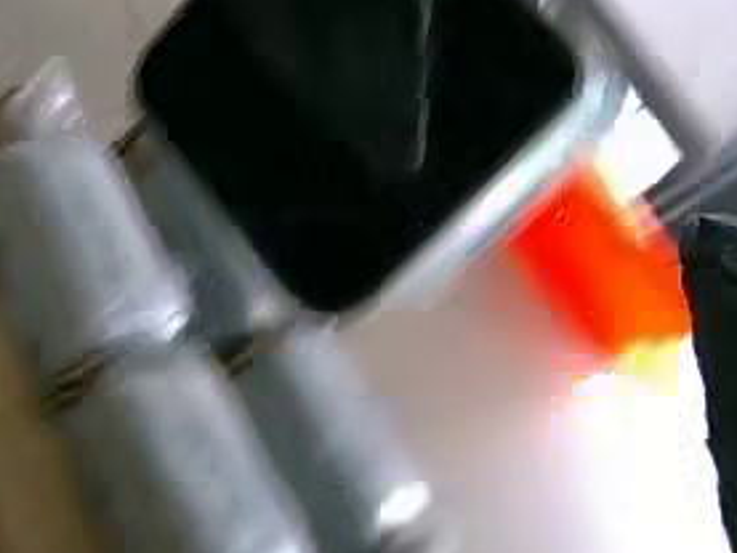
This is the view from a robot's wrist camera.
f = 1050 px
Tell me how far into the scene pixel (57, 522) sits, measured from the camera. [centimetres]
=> The depth is 15.3 cm.
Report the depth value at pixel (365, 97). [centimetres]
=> About 11.1 cm.
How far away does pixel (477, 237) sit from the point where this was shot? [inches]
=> Estimated at 5.1 in.
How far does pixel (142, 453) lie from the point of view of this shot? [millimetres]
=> It's 167 mm away.
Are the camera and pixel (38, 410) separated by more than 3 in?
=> yes
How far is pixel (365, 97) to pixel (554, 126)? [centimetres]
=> Just about 2.1 cm.
